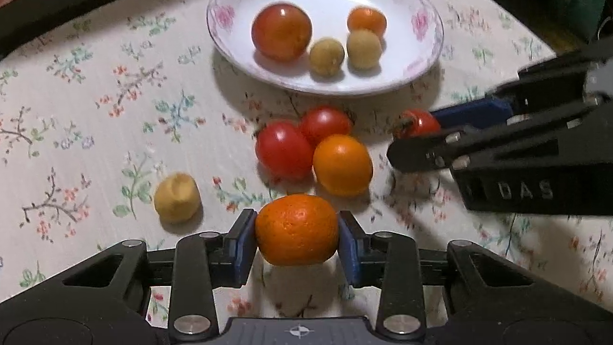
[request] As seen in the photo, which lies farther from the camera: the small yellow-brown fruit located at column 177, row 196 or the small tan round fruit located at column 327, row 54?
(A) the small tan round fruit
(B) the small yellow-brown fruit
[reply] A
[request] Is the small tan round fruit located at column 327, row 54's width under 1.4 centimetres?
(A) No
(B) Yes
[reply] A
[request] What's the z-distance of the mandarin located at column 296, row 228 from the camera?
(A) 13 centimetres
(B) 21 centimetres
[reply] A
